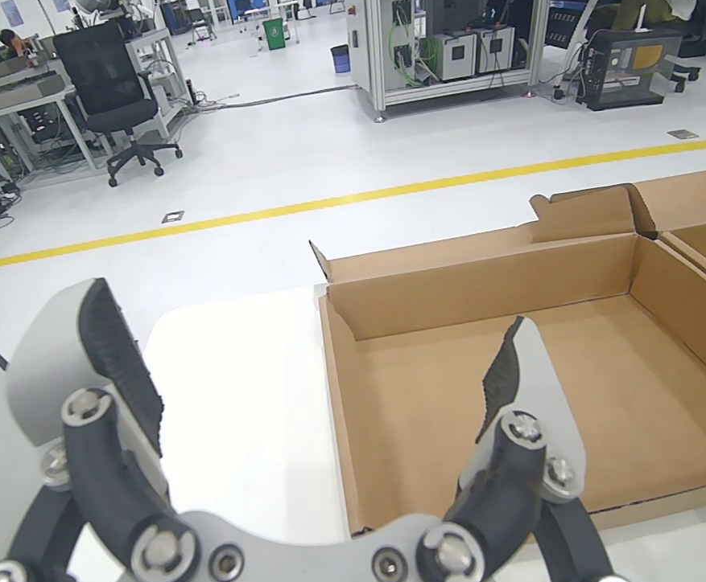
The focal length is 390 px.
* **pixel (x=508, y=153) camera depth:** 2.33 metres
* **pixel (x=290, y=323) range from camera:** 0.45 metres
* **pixel (x=184, y=68) minus pixel (x=547, y=152) depth:** 2.69 metres
* **pixel (x=109, y=120) observed depth:** 2.56 metres
* **lens-to-pixel (x=30, y=208) distance:** 2.55 metres
* **distance from pixel (x=290, y=323) to pixel (x=184, y=68):** 5.94 metres
